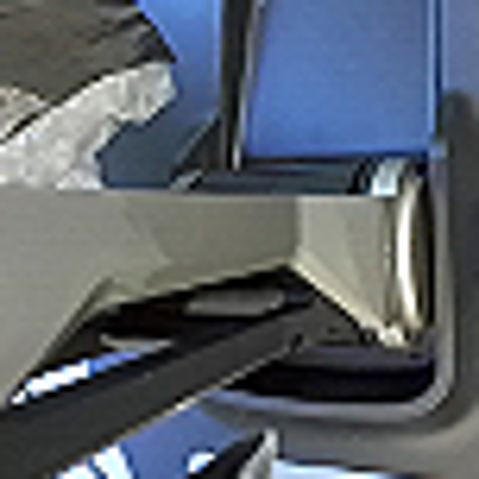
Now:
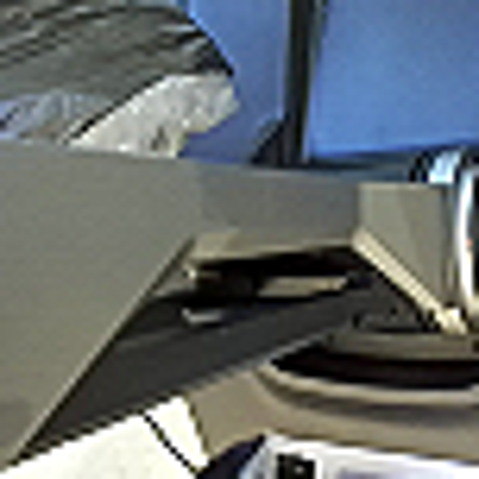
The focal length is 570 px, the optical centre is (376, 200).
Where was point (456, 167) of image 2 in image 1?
[400, 177]
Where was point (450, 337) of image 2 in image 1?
[390, 349]
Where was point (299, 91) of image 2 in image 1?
[226, 91]
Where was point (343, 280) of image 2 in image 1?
[280, 300]
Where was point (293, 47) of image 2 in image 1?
[220, 44]
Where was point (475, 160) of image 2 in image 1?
[418, 171]
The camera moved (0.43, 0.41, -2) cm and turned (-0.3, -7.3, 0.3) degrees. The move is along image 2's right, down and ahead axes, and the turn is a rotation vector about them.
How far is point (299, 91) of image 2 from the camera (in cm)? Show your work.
Match in image 1: (226, 91)
Lens distortion: small
Without the rotation = (226, 91) rotated by (0.3, 7.3, -0.3) degrees = (301, 91)
Disparity in x = 301 - 299 = 2 px, too small to triangulate
Depth ~ 52.0 cm
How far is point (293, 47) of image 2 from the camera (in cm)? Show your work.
Match in image 1: (220, 44)
Lens distortion: small
Without the rotation = (220, 44) rotated by (0.3, 7.3, -0.3) degrees = (295, 46)
Disparity in x = 295 - 293 = 2 px, too small to triangulate
Depth ~ 52.5 cm
